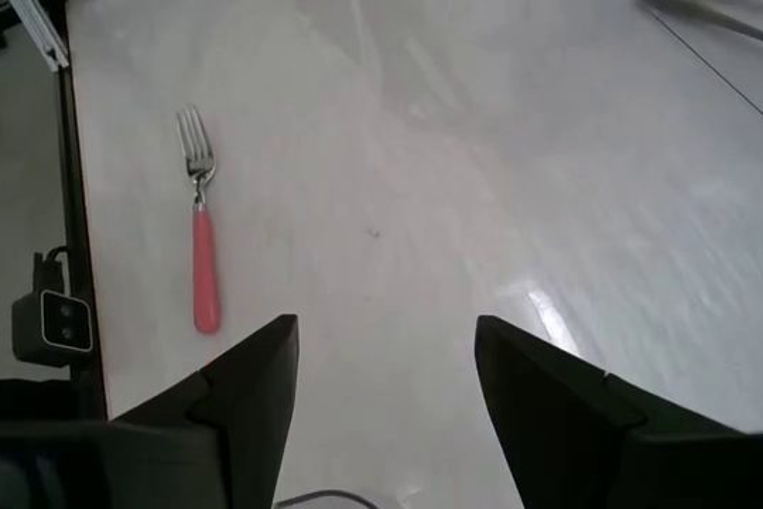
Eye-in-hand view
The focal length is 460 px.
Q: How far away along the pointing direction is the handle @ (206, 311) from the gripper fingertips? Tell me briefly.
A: 20.8 cm in the pointing direction.
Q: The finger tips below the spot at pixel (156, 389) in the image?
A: No.
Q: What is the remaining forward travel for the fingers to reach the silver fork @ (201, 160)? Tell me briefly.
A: About 30.9 cm along the axis.
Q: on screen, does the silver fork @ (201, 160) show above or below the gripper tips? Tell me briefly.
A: In the shot, the silver fork @ (201, 160) is above the gripper tips.
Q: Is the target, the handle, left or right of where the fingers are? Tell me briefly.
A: Left, as far as I can tell.
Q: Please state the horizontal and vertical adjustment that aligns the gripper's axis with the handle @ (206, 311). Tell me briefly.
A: Shift 11.4 cm left and 10.2 cm down.
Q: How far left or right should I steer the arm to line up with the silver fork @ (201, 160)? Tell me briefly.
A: Best guess: 13.8 cm left.
